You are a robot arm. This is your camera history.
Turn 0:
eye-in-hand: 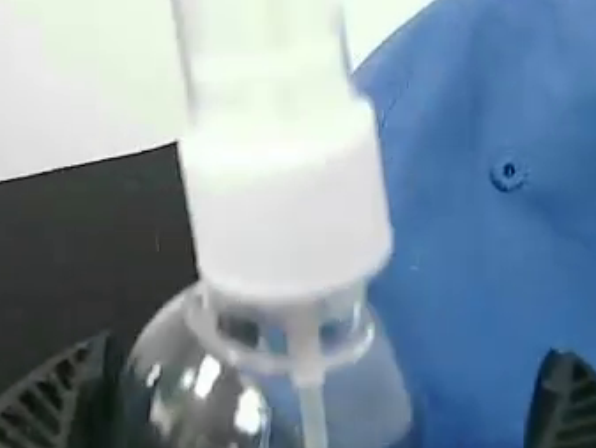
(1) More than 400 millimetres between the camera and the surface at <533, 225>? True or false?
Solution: false
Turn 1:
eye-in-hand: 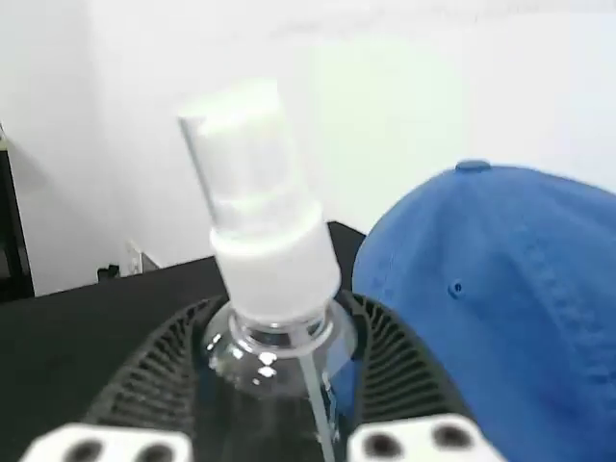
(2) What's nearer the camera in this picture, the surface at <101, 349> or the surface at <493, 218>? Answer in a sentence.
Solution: It looks like the surface at <493, 218> is nearer.
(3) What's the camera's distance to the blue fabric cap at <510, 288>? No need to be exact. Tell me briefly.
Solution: Somewhere near 169 millimetres.
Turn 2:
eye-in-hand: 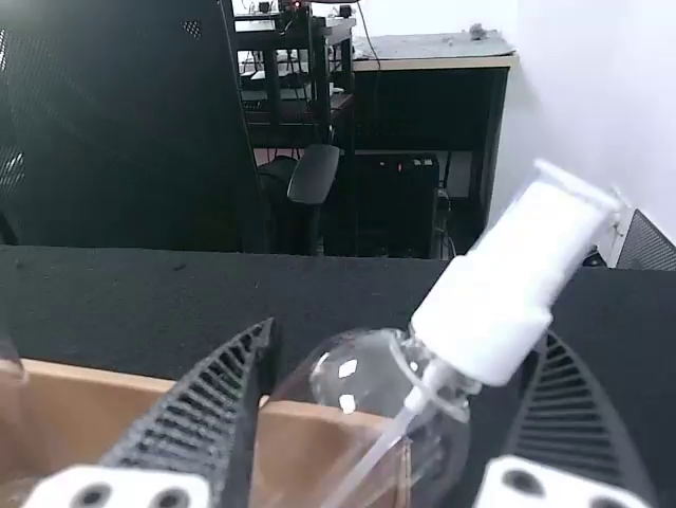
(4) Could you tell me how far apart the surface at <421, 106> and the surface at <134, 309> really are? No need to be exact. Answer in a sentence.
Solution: That's roughly 1473 millimetres.
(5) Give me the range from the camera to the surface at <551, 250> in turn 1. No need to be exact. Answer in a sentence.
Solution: It's roughly 166 millimetres from the lens.
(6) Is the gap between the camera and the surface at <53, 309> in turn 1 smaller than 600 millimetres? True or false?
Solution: true
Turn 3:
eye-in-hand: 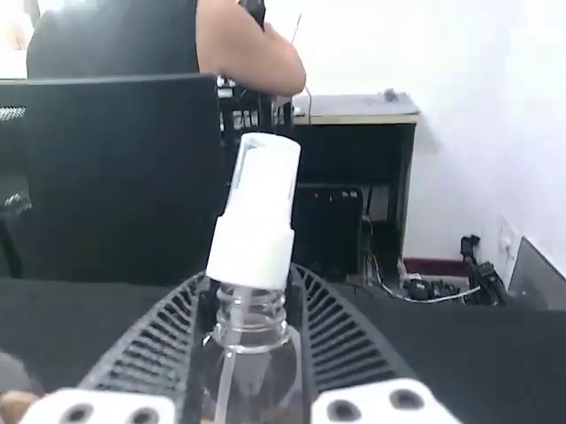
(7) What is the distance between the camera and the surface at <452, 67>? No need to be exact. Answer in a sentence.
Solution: The depth is 1372 millimetres.
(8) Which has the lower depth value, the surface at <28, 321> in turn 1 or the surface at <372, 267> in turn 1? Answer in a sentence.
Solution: The surface at <372, 267> in turn 1 sits closer.
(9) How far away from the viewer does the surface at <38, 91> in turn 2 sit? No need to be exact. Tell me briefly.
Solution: Roughly 574 millimetres from the viewpoint.
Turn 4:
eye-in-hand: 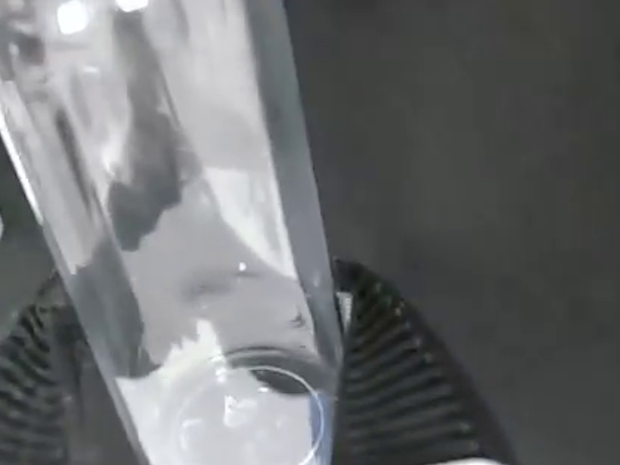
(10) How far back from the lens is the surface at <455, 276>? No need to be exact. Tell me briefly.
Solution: About 160 millimetres from the camera.
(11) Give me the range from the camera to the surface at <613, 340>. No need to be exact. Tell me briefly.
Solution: Estimated at 173 millimetres.
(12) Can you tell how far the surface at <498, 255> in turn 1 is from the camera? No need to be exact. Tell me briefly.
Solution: Looks like 175 millimetres.
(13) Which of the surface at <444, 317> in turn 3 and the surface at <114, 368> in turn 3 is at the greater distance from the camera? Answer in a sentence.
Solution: It would be the surface at <444, 317> in turn 3.
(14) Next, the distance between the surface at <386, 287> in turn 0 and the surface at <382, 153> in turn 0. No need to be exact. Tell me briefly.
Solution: roughly 31 millimetres
